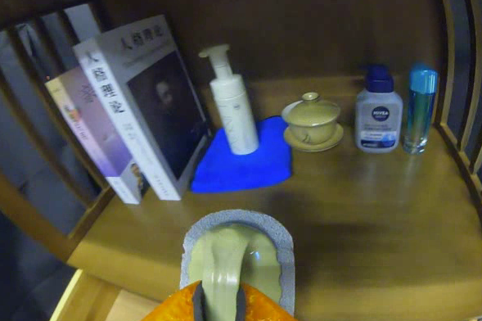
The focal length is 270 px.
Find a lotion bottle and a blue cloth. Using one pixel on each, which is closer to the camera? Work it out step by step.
Lotion bottle: pixel (228, 84), depth ≈ 31.4 cm
Blue cloth: pixel (228, 173), depth ≈ 35.0 cm
Comparison: 31.4 < 35.0
Closer: lotion bottle
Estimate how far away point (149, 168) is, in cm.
32.9
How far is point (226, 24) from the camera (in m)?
0.33
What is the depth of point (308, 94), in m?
0.35
